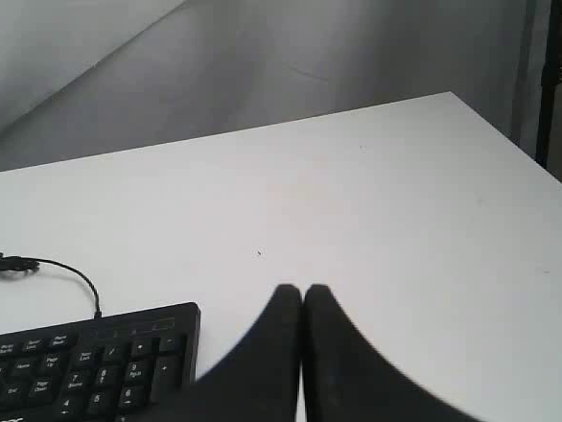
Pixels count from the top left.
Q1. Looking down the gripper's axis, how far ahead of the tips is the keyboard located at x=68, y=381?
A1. About 15.3 cm

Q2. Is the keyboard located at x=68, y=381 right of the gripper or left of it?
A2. Left

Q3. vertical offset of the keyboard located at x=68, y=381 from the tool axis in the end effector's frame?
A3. 13.8 cm down

